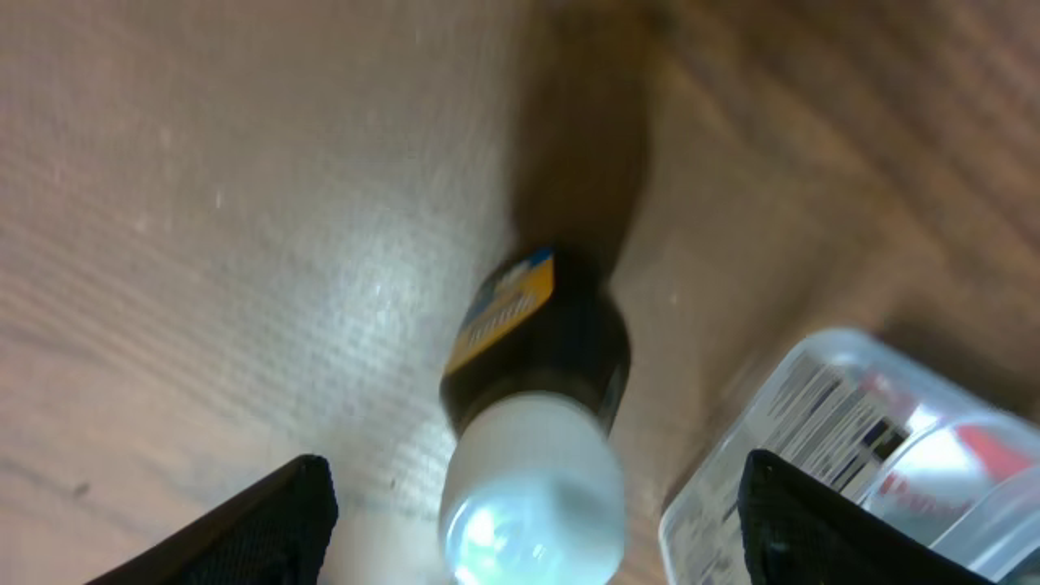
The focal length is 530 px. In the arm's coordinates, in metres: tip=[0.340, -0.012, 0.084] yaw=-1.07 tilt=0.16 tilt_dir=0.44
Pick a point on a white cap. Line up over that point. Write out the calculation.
White cap: pixel (532, 501)
Going straight down, the gripper lands at: (519, 480)
Gap right in the image ~ 0.001 m
Gap up in the image ~ 0.008 m, ignoring height (the point only appears below the landing spot because of the viewpoint)
Image right, in the arm's axes = (cos(yaw), sin(yaw)) = (cos(-1.07), sin(-1.07)) = (0.480, -0.877)
Image up, in the arm's axes = (-sin(yaw), cos(yaw)) = (0.877, 0.480)
Move = gap right * image right + gap up * image up = 0.001 * (0.480, -0.877) + 0.008 * (0.877, 0.480) = (0.007, 0.003) m
New position = tip + move = (0.340, -0.012) + (0.007, 0.003) = (0.347, -0.009) m
Length of the move = sqrt(0.007**2 + 0.003**2) = 0.008 m
Lined up to begin with (within 0.02 m)? 0.008 < 0.02, so yes
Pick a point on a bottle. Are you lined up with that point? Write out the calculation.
Bottle: pixel (537, 372)
Going straight down, the gripper lands at: (519, 480)
Gap right in the image ~ 0.003 m
Gap up in the image ~ 0.014 m
Image right, in the arm's axes = (cos(yaw), sin(yaw)) = (cos(-1.07), sin(-1.07)) = (0.480, -0.877)
Image up, in the arm's axes = (-sin(yaw), cos(yaw)) = (0.877, 0.480)
Move = gap right * image right + gap up * image up = 0.003 * (0.480, -0.877) + 0.014 * (0.877, 0.480) = (0.014, 0.004) m
New position = tip + move = (0.340, -0.012) + (0.014, 0.004) = (0.354, -0.008) m
Length of the move = sqrt(0.014**2 + 0.004**2) = 0.015 m
Lined up (within 0.02 m)? 0.015 < 0.02, so yes
